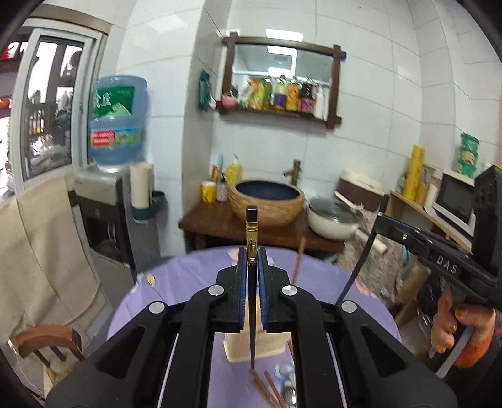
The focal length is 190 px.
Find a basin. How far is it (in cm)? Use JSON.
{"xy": [279, 203], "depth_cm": 82.5}
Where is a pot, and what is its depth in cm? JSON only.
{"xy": [332, 218], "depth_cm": 78.0}
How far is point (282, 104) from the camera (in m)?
0.978
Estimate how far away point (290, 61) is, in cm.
94.2
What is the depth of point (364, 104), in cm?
97.5
